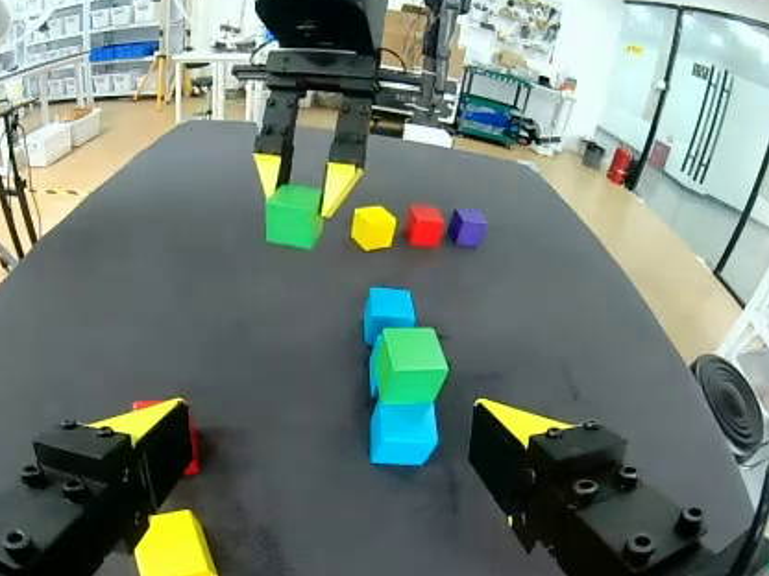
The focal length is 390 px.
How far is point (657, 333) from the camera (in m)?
0.32
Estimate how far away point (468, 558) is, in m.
0.15
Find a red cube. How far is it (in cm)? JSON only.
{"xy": [426, 222], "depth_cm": 37.8}
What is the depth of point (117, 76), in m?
3.69
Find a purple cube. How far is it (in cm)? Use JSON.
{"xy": [470, 226], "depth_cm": 39.2}
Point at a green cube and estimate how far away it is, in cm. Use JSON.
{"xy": [413, 366], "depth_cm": 18.3}
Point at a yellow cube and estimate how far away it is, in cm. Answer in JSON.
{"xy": [174, 558], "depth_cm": 11.3}
